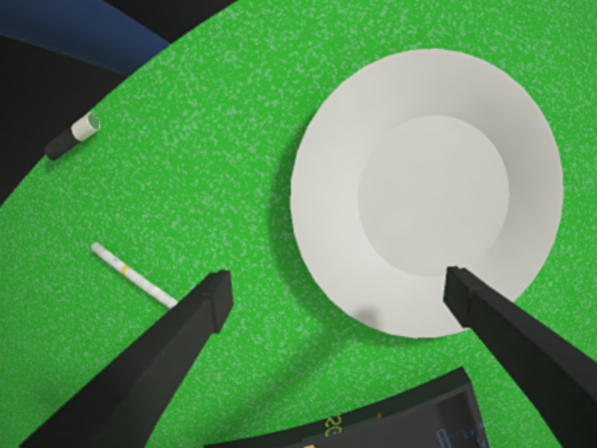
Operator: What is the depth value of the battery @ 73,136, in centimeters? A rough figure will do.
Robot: The battery @ 73,136 sits about 20 cm away.
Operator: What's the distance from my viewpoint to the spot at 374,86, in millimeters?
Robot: That's 178 mm.
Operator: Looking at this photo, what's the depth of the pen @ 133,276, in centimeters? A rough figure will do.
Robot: The camera is 22 cm from the pen @ 133,276.
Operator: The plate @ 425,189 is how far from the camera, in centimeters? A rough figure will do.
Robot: About 20 cm from the camera.
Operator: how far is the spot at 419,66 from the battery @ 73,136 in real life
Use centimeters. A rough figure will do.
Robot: roughly 23 cm
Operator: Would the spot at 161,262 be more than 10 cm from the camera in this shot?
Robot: yes
